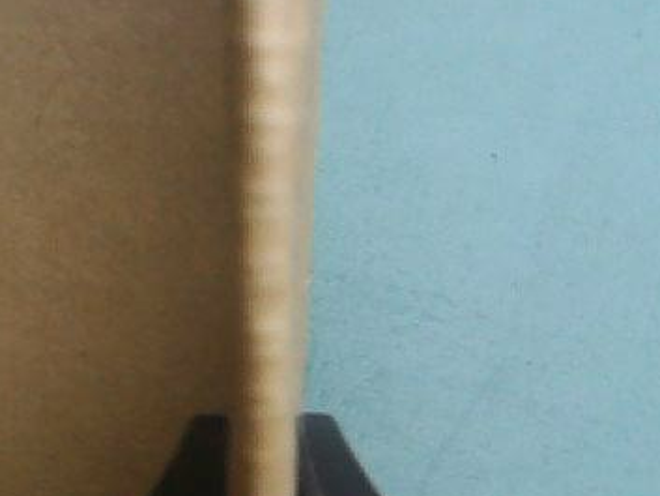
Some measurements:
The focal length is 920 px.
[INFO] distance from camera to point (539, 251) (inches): 15.5
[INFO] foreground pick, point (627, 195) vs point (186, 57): point (186, 57)
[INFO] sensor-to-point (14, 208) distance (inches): 6.2
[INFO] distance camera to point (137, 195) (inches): 6.2
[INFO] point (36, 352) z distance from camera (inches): 6.4
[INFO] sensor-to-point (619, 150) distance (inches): 16.1
